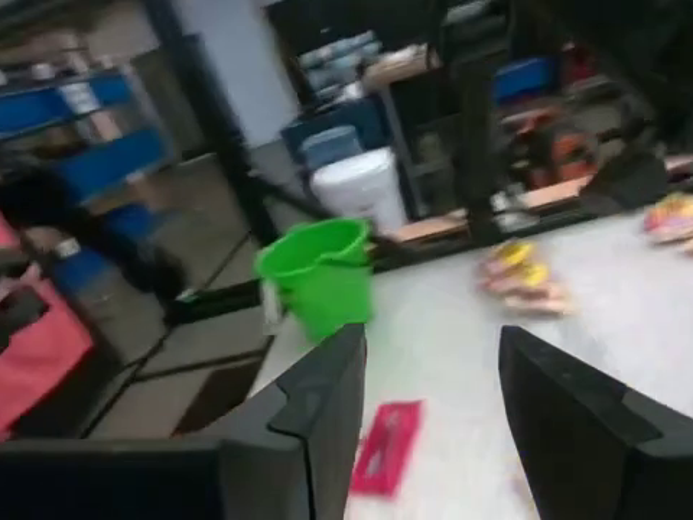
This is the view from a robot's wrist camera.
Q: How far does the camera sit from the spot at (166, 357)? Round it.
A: ~278 centimetres
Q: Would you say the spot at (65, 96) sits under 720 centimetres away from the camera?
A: Yes
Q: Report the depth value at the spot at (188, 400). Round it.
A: ~227 centimetres
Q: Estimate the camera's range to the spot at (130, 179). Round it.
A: ~423 centimetres
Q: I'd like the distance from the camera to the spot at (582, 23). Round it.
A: ~26 centimetres
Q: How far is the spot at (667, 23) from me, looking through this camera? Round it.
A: ~24 centimetres
